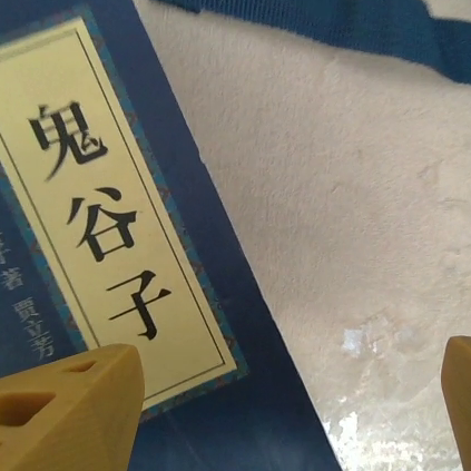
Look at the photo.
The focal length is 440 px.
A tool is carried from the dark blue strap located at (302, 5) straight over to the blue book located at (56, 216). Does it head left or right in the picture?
left
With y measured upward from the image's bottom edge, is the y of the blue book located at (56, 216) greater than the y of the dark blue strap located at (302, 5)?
no
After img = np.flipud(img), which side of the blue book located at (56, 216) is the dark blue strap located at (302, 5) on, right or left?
right
